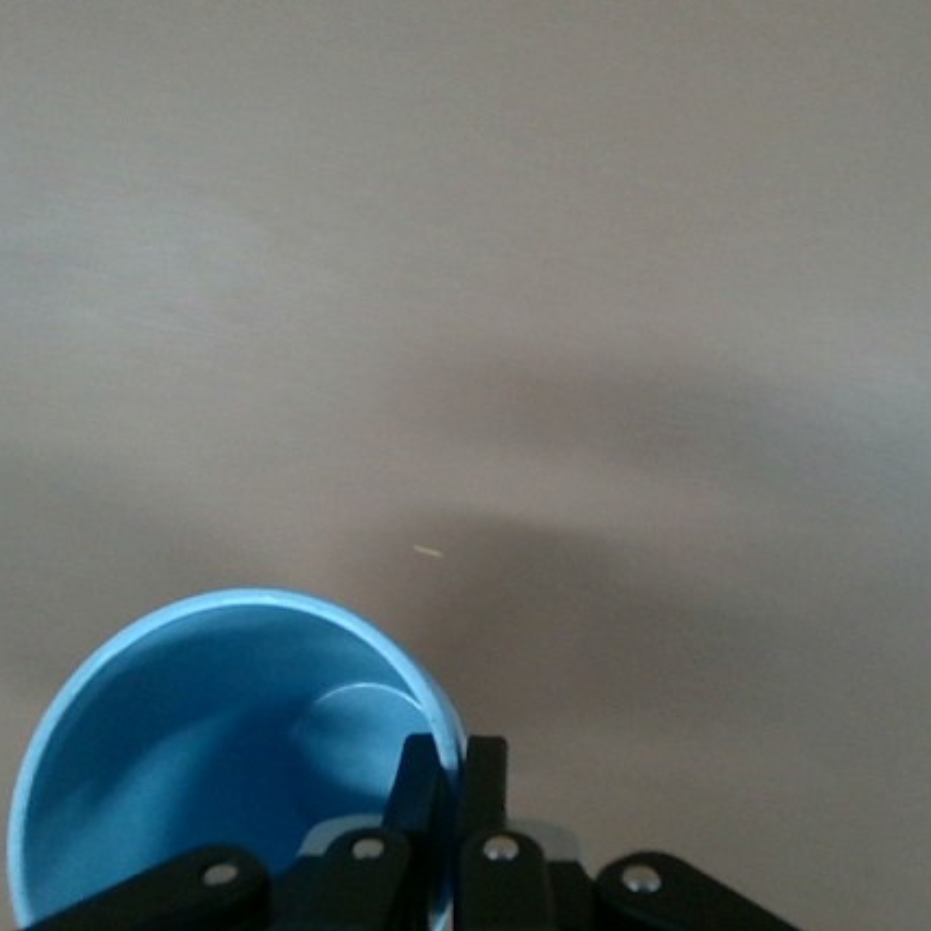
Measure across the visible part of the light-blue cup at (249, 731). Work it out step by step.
True size ≈ 7.8 cm
Opposite edges: (19, 781), (439, 690)
Size in pixels = √((439 - 19)² + (781 - 690)²) = 430 px
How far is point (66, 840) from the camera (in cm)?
16.1
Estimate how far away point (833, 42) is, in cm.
28.1
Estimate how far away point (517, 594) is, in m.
0.303
